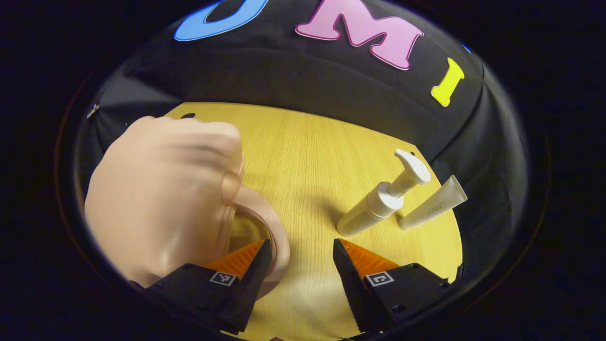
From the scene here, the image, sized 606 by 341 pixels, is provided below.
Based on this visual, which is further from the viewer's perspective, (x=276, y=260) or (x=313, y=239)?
(x=313, y=239)

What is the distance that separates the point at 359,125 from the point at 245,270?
24.04 inches

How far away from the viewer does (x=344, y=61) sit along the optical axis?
0.310m

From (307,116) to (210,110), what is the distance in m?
0.346

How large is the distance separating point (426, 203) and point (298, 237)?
26.4 cm

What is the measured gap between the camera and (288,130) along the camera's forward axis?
0.418 metres

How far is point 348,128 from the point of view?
1.698 feet

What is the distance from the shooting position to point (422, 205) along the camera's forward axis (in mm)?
247

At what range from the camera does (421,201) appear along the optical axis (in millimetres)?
366

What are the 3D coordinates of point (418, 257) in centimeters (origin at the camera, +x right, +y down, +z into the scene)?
(27.0, 22.8, 23.4)

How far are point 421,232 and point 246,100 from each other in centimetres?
71.4

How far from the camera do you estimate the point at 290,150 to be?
0.366 metres

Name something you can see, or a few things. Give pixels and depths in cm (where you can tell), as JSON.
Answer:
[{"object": "wooden table", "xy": [307, 156], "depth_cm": 36.8}, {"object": "white pump bottle", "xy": [378, 203], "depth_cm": 16.9}, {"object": "pale tube", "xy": [433, 206], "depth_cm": 21.5}, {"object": "peach-pink suitcase", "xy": [161, 199]}]

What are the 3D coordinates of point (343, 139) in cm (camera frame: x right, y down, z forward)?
(11.8, -12.4, 46.2)

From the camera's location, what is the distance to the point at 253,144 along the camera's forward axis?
1.148 ft

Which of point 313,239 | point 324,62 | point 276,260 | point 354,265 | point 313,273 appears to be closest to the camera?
point 354,265

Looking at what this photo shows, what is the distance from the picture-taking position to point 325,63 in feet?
1.056

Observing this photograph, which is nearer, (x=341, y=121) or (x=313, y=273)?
(x=313, y=273)
